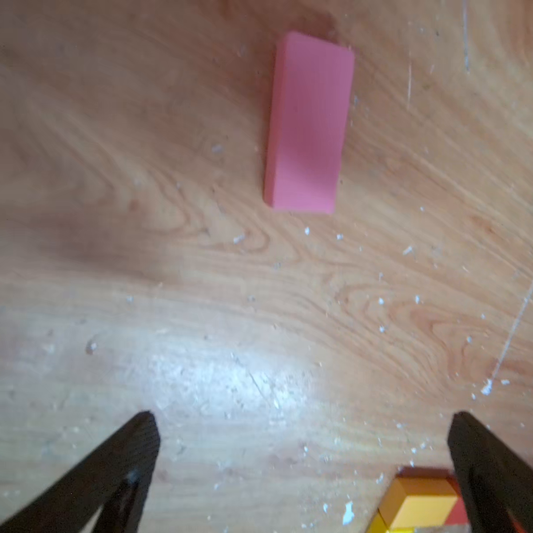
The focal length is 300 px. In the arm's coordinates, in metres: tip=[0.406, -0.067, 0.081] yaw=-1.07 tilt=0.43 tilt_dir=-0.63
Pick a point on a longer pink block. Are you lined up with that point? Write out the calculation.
Longer pink block: pixel (313, 76)
Where the gripper would land: (254, 331)
Error right in the image ≈ 0.024 m
Error up in the image ≈ 0.104 m
Image right, in the arm's axes = (cos(yaw), sin(yaw)) = (cos(-1.07), sin(-1.07)) = (0.480, -0.877)
Image up, in the arm's axes = (-sin(yaw), cos(yaw)) = (0.877, 0.480)
Move = error right * image right + error up * image up = 0.024 * (0.480, -0.877) + 0.104 * (0.877, 0.480) = (0.103, 0.029) m
New position = tip + move = (0.406, -0.067) + (0.103, 0.029) = (0.509, -0.038) m
Length of the move = sqrt(0.103^2 + 0.029^2) = 0.107 m
Lined up (within 0.02 m)? 0.107 >= 0.02, so no
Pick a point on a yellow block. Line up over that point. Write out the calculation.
Yellow block: pixel (417, 504)
Where the gripper would land: (254, 331)
Error right in the image ≈ 0.111 m
Error up in the image ≈ -0.152 m
Image right, in the arm's axes = (cos(yaw), sin(yaw)) = (cos(-1.07), sin(-1.07)) = (0.480, -0.877)
Image up, in the arm's axes = (-sin(yaw), cos(yaw)) = (0.877, 0.480)
Move = error right * image right + error up * image up = 0.111 * (0.480, -0.877) + (-0.152) * (0.877, 0.480) = (-0.080, -0.170) m
New position = tip + move = (0.406, -0.067) + (-0.080, -0.170) = (0.326, -0.237) m
Length of the move = sqrt((-0.080)^2 + (-0.170)^2) = 0.188 m
Lined up before moving (within 0.02 m)? 0.188 >= 0.02, so no
